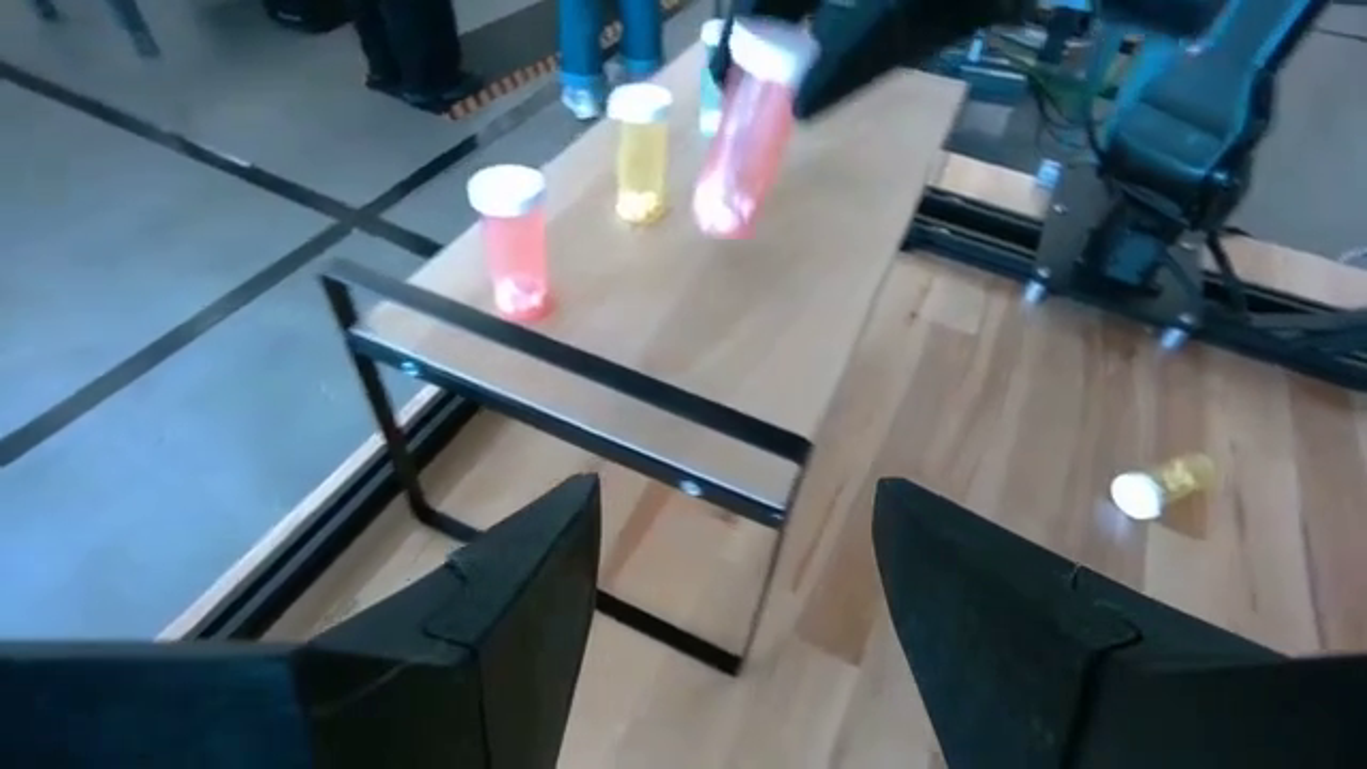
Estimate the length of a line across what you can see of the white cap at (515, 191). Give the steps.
Actual span ≈ 3.0 cm
Opposite edges: (468, 191), (545, 191)
Span in pixels = 545 − 468 = 77 px
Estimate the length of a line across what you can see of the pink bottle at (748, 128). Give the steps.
Actual span ≈ 2.1 cm
Opposite edges: (720, 122), (787, 138)
Span in pixels = √((787 − 720)² + (138 − 122)²) = 69 px
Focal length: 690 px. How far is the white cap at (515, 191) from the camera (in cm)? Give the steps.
Depth = focal length × actual span ÷ span in pixels = 690 × 3.0 ÷ 77 = 26.9 cm
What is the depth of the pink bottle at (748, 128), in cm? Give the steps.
Depth = focal length × actual span ÷ span in pixels = 690 × 2.1 ÷ 69 = 21.0 cm
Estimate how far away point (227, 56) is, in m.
2.576
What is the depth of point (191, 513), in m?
1.296
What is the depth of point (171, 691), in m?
0.034
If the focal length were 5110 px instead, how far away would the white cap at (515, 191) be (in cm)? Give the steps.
Depth = focal length × actual span ÷ span in pixels = 5110 × 3.0 ÷ 77 = 199.1 cm
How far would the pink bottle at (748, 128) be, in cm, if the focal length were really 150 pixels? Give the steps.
Depth = focal length × actual span ÷ span in pixels = 150 × 2.1 ÷ 69 = 4.6 cm
